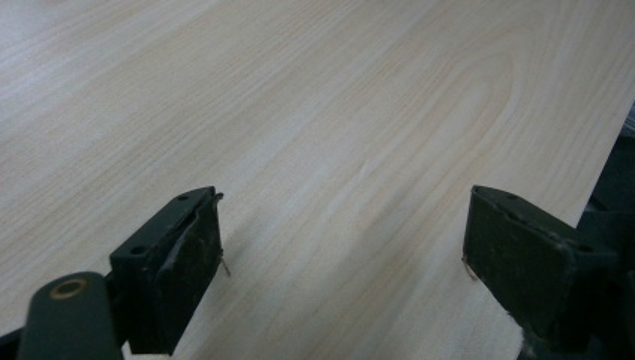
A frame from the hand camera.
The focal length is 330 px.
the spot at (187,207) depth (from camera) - 0.077 meters
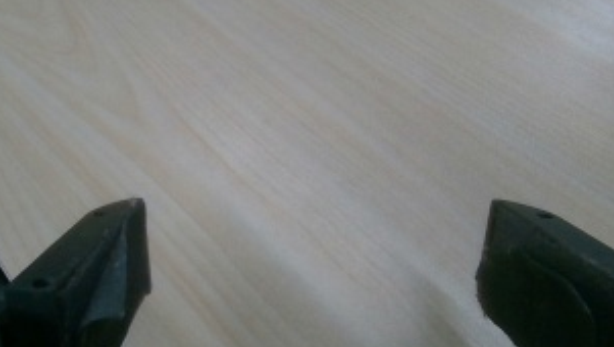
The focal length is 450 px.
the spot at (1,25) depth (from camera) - 0.181 meters
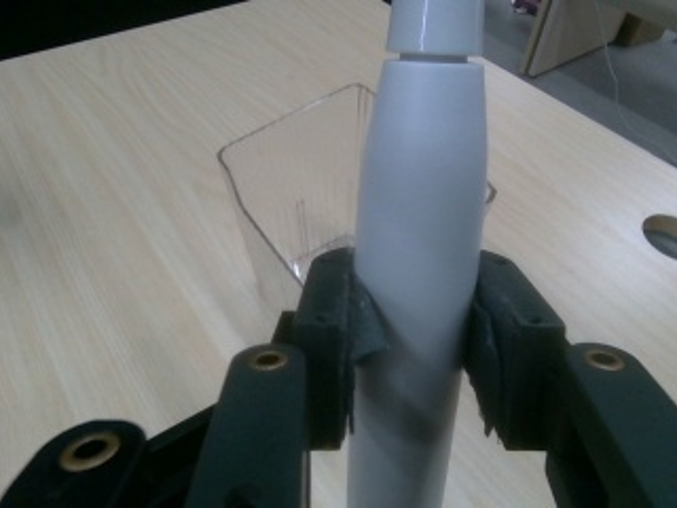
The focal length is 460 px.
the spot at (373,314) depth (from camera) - 0.089 meters
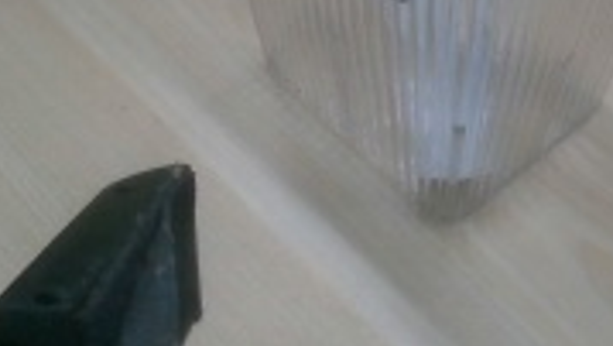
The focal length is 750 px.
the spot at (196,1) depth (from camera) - 0.303 meters
